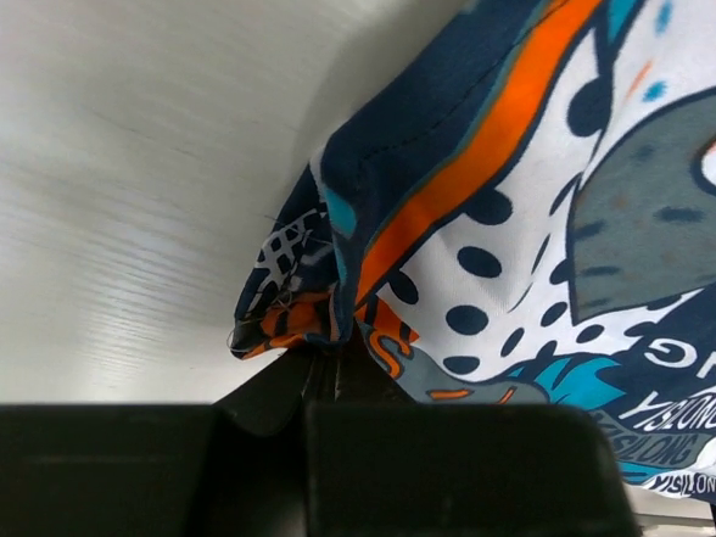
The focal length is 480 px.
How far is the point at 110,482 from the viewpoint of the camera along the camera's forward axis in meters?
0.03

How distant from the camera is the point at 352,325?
0.384 ft

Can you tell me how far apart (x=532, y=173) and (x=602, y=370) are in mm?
109

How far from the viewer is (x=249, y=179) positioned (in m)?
0.10

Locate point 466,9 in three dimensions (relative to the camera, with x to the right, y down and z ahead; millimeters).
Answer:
(17, -41, 76)

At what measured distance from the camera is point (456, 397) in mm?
169

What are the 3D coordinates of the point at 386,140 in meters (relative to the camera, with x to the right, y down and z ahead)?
(0.006, -0.025, 0.094)

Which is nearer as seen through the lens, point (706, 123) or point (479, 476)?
point (479, 476)

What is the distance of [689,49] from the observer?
0.09 meters

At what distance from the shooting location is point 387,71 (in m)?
0.08

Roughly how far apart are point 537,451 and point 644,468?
10.47 inches

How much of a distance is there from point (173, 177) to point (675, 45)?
99mm

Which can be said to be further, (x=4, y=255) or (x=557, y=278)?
(x=557, y=278)

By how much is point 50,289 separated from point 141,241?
3.4 cm

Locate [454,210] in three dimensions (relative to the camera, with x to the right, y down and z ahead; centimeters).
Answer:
(2.2, -1.3, 10.8)

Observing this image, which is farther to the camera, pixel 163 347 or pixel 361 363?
pixel 163 347

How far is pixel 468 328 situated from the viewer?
0.458ft

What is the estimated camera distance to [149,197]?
10.3 cm

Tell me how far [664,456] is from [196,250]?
24.6 centimetres

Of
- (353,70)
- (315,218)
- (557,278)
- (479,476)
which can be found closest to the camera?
(479,476)

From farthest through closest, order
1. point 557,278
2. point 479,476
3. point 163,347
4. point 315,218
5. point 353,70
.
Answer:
point 163,347 > point 557,278 > point 315,218 > point 353,70 > point 479,476

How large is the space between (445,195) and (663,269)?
77mm

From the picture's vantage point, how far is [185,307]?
0.448ft
